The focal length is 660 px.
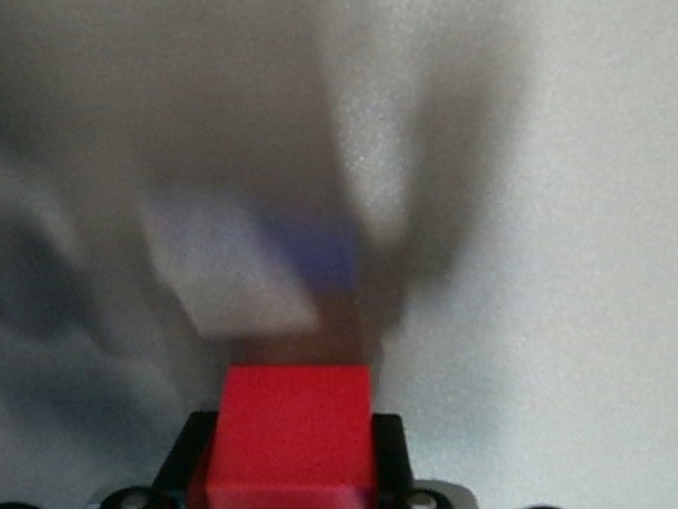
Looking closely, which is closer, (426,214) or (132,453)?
(426,214)

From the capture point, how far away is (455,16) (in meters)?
0.11

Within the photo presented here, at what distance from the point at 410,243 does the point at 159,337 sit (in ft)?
0.20

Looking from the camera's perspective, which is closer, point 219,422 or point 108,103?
point 108,103

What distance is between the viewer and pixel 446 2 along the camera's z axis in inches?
4.43

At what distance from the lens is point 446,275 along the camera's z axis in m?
0.15

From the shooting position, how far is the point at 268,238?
5.49 inches

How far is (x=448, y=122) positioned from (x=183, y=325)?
7.5 cm

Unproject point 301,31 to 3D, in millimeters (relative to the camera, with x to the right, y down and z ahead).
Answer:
(-7, -39, 114)

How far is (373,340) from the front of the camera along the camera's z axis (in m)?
0.16

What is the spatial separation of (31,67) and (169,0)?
0.03 meters

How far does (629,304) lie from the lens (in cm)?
15.8

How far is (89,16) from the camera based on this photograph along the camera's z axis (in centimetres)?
11.0

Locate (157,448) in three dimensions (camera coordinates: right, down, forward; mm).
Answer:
(-48, 51, 177)

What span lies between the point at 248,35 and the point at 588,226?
3.24 inches

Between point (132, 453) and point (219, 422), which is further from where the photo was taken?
point (132, 453)

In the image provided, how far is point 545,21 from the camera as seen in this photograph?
0.12 m

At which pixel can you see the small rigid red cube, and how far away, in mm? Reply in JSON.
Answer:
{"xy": [291, 470], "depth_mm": 134}
